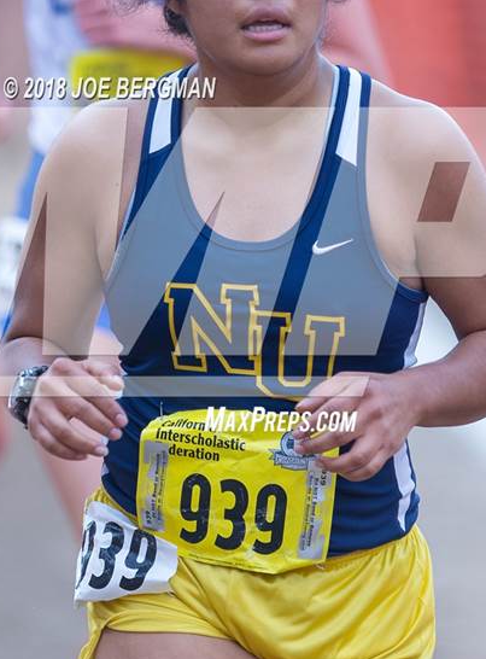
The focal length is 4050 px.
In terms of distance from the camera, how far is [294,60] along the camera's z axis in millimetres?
5152

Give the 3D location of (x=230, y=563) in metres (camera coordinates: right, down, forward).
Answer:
(-0.02, 0.30, 5.16)

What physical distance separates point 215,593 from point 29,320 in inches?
21.2

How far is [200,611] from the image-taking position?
5.16 m

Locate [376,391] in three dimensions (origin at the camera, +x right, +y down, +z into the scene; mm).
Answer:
(160, 74, 4846)

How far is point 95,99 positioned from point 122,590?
8.84 feet

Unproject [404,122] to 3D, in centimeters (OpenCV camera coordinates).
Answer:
(21, -27, 520)

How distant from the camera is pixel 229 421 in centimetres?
510

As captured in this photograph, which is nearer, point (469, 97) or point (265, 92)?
point (265, 92)

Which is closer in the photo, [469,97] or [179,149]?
[179,149]

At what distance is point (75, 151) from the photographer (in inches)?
210

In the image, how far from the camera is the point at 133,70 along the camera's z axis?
7942 mm

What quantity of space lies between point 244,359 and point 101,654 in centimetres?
48

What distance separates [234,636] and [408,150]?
0.66 m

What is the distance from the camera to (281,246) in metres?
5.06

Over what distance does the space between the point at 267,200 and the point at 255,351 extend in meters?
0.21

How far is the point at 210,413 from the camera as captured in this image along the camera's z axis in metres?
5.12

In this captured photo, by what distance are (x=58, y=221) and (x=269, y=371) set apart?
429 millimetres

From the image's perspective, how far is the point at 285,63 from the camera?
16.8 feet

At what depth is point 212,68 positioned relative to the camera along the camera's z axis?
17.6ft

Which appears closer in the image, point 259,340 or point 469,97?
point 259,340
